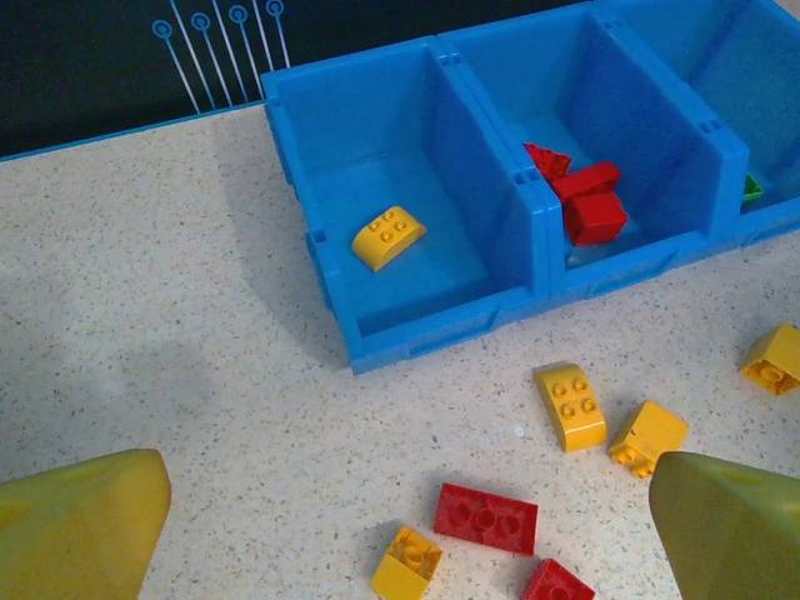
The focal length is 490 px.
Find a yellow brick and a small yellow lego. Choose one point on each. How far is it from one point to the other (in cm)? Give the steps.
Yellow brick: pixel (651, 431), depth ≈ 33.0 cm
Small yellow lego: pixel (568, 396), depth ≈ 35.6 cm
Gap across the image ≈ 5.2 cm
Depth gap = 35.6 − 33.0 = 2.6 cm
Straight-line distance = √(gap across the image² + depth gap²) = √(5.2² + 2.6²) = 5.8 cm
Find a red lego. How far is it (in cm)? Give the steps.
Position in the image: (470, 515)
Opposite edges: (438, 507), (534, 530)
Span in the image = √((534 − 438)² + (530 − 507)²) = 99 px
True span ≈ 6.3 cm
Distance = focal length × true span ÷ span in the image = 490 × 6.3 ÷ 99 = 31.2 cm
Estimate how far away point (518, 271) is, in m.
0.368
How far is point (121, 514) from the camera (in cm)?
8.0
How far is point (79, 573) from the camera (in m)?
0.070
